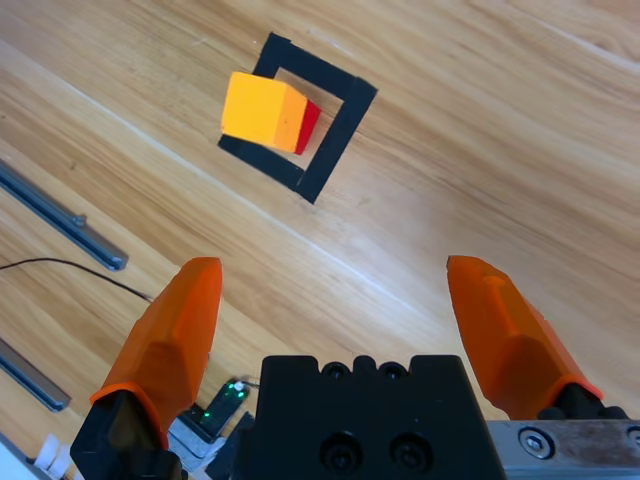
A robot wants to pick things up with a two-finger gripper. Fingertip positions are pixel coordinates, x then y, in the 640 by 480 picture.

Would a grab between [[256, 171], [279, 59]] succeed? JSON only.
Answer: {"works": true}

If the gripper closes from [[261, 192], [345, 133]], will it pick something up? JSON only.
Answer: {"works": false, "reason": "slips"}

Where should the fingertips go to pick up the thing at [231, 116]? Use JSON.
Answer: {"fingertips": [[234, 148], [312, 84]]}

